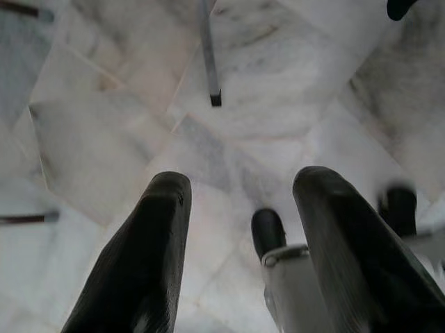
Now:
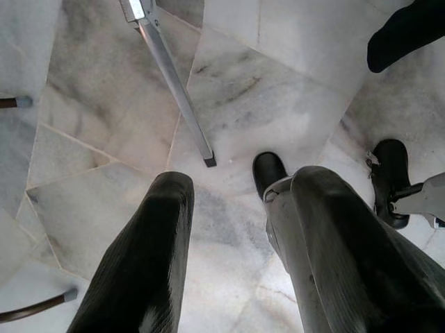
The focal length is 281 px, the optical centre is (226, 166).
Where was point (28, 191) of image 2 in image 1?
[30, 106]
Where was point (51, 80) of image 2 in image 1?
[76, 1]
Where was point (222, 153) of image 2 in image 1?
[229, 95]
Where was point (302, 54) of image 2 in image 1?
[321, 11]
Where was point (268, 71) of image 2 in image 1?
[286, 22]
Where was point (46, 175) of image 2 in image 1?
[52, 92]
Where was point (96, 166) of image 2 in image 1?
[103, 89]
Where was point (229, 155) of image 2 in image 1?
[235, 98]
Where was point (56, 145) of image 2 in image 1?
[68, 64]
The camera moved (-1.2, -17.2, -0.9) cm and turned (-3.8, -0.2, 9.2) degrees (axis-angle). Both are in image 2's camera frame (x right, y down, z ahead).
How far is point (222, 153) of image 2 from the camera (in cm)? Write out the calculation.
In image 1: (229, 95)
Lens distortion: small
With the camera's turn undone = (229, 95) rotated by (3.8, 0.2, -9.2) degrees = (217, 75)
Shift in y = 75 - 153 = -78 px
Pixels from centre = 75 - 166 = -91 px
Depth = (focal length * move down - pixels from centre * move ahead) / shift = (281 * (-17.2) - (-91) * (-0.9)) / (-78) = (-4833.2 - 81.9) / (-78) = -4915.1 / (-78) = 63.0 cm
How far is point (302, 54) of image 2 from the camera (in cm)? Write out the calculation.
In image 1: (321, 11)
Lens distortion: small
With the camera's turn undone = (321, 11) rotated by (3.8, 0.2, -9.2) degrees = (297, -29)
Shift in y = -29 - 54 = -83 px
Pixels from centre = -29 - 166 = -195 px
Depth = (focal length * move down - pixels from centre * move ahead) / shift = (281 * (-17.2) - (-195) * (-0.9)) / (-83) = (-4833.2 - 175.5) / (-83) = -5008.7 / (-83) = 60.3 cm
